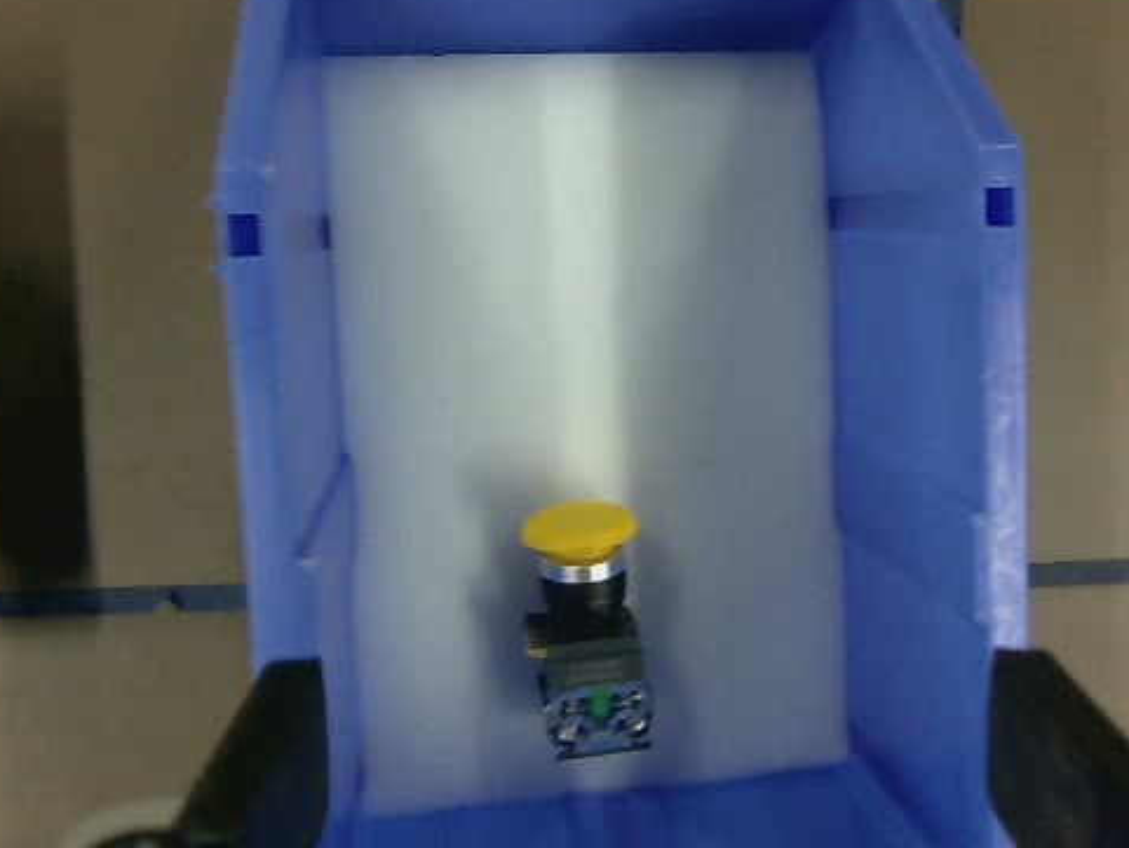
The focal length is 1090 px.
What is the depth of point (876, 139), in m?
0.348
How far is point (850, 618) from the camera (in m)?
0.392
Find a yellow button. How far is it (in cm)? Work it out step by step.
Pixel: (583, 532)
Opposite edges: (522, 533), (634, 533)
Size in the image = 634 - 522 = 112 px
True size ~ 3.7 cm
Distance = focal length * true size / size in the image = 1090 * 3.7 / 112 = 36.0 cm
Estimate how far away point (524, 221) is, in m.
0.380
